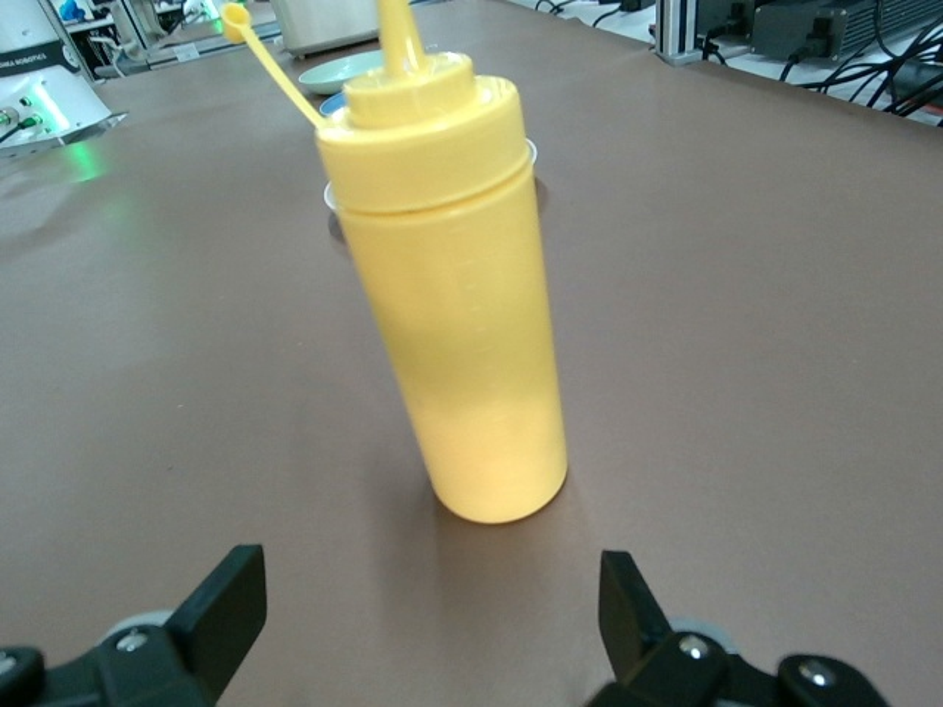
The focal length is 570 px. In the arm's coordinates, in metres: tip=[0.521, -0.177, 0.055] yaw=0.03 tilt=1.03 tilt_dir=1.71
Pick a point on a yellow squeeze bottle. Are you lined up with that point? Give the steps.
Yellow squeeze bottle: pixel (423, 153)
Spot straight below the gripper: (475, 654)
Error right in the image ≈ 0.017 m (measured in the arm's xy plane; from this camera angle, the point appears left of the landing spot)
Error up in the image ≈ 0.054 m
Image right, in the arm's axes = (cos(yaw), sin(yaw)) = (cos(0.03), sin(0.03)) = (1.000, 0.030)
Image up, in the arm's axes = (-sin(yaw), cos(yaw)) = (-0.030, 1.000)
Move = error right × image right + error up × image up = 0.017 × (1.000, 0.030) + 0.054 × (-0.030, 1.000) = (0.015, 0.055) m
Goal = tip + move = (0.521, -0.177) + (0.015, 0.055) = (0.536, -0.122) m
Length of the move = √(0.015² + 0.055²) = 0.057 m
Lined up (within 0.02 m)? 0.057 ≥ 0.02, so no
